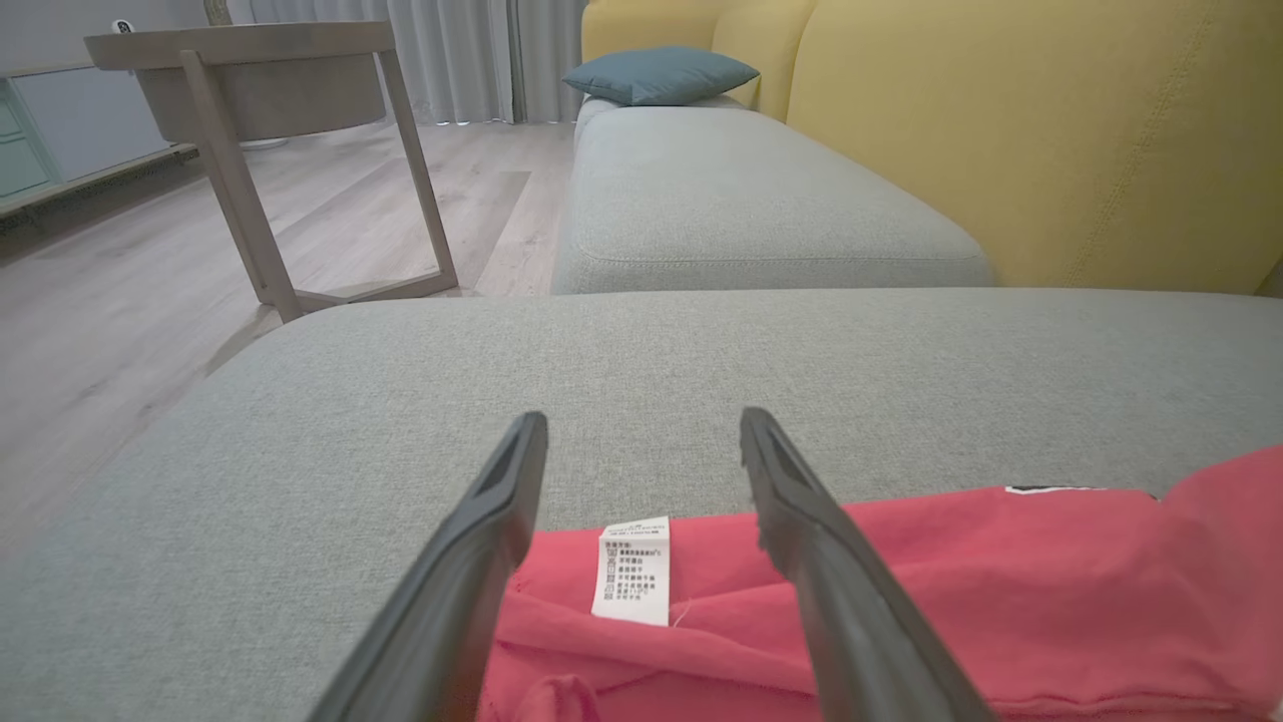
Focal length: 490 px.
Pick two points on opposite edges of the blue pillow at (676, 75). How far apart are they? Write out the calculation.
Actual size ≈ 63.3 cm
Edges: (566, 75), (757, 75)
Apparent size = 757 - 566 = 191 px
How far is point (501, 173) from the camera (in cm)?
216.7
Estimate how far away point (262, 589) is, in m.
0.189
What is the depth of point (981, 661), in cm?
15.4
